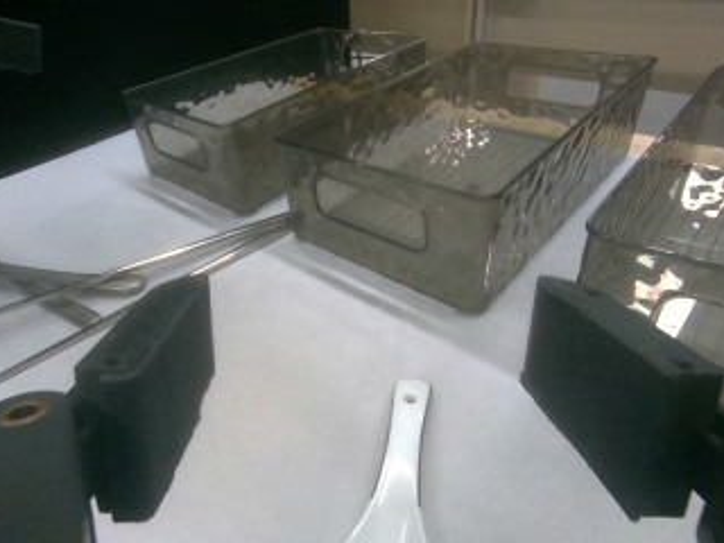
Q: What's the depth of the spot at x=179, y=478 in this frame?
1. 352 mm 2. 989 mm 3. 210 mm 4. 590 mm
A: 3
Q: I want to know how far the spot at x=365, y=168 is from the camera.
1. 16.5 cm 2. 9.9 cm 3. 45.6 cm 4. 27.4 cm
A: 4
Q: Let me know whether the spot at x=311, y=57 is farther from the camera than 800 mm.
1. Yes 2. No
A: 2
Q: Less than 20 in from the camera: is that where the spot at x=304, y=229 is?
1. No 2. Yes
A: 2
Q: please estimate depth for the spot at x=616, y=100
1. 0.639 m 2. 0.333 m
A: 2
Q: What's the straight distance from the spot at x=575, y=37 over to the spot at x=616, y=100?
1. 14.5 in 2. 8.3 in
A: 1
